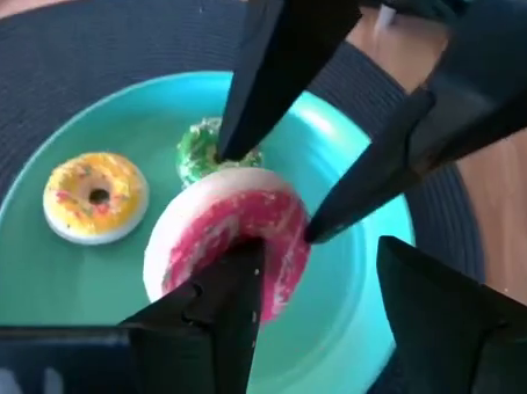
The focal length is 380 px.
In the camera image, which way does the gripper travel when it goes straight from the pink iced donut seen at (x=239, y=204) over to the yellow donut seen at (x=95, y=201): right or left?

Left.

Would the yellow donut seen at (x=95, y=201) need a longer hook than the pink iced donut seen at (x=239, y=204) to pull it in to the camera?

Yes.

Which would a tape measure from the camera show a smaller reading for, the yellow donut seen at (x=95, y=201) or the pink iced donut seen at (x=239, y=204)?

The pink iced donut.

Suppose the yellow donut seen at (x=95, y=201) gets carried past the pink iced donut seen at (x=239, y=204) to its far side. Would it go right or left across the image?

Right.

Is the teal plate seen at (x=62, y=283) closer to the left or right edge of the photo?

Left.

